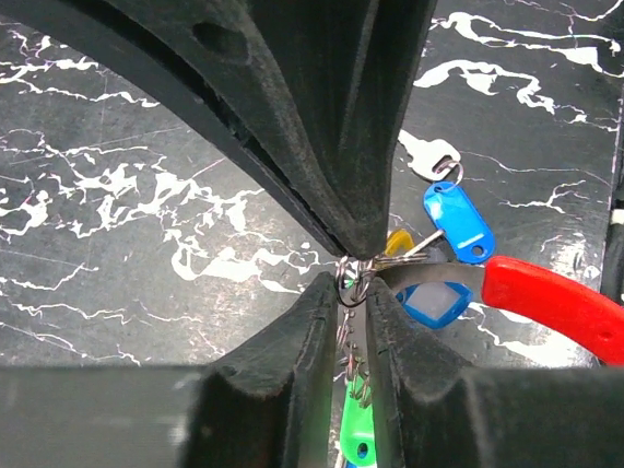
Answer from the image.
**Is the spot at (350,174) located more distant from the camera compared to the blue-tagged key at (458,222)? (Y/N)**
N

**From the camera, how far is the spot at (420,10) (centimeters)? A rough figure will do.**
approx. 11 cm

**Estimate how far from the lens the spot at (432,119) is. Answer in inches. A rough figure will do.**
approx. 10 in

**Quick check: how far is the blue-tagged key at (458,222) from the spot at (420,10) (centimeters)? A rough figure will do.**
approx. 14 cm

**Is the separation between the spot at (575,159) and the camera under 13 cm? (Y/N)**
N

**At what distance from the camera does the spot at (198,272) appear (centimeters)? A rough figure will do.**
approx. 26 cm

